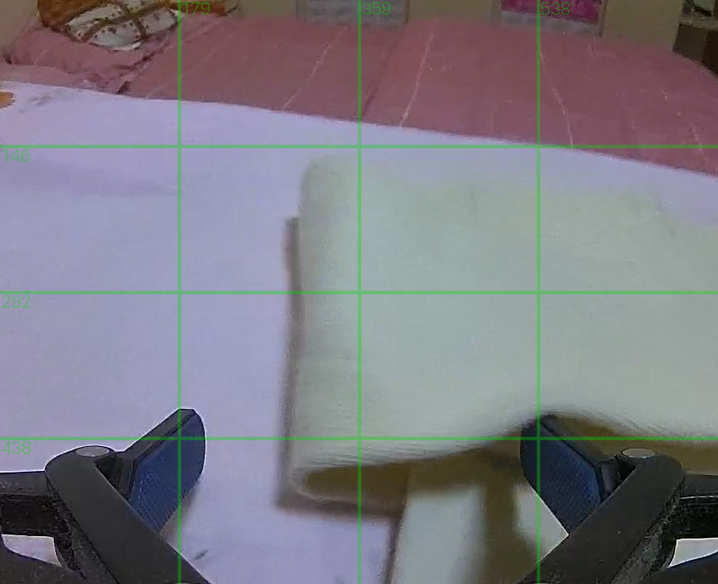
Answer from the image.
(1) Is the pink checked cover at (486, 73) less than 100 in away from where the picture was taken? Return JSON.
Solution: {"value": true}
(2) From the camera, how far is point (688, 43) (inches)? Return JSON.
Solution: {"value_in": 95.1}
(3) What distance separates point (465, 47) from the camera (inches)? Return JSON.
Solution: {"value_in": 55.9}
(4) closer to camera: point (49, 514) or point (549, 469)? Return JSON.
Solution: {"value": "point (49, 514)"}
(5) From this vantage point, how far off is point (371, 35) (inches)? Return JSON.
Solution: {"value_in": 64.5}
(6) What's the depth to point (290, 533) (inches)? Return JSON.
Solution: {"value_in": 5.9}
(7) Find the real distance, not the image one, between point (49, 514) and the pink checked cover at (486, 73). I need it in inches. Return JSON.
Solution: {"value_in": 51.8}
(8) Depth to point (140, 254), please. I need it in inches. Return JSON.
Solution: {"value_in": 9.1}
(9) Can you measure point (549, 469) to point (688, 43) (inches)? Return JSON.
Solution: {"value_in": 117.4}
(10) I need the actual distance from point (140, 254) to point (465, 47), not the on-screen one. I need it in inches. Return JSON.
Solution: {"value_in": 53.8}
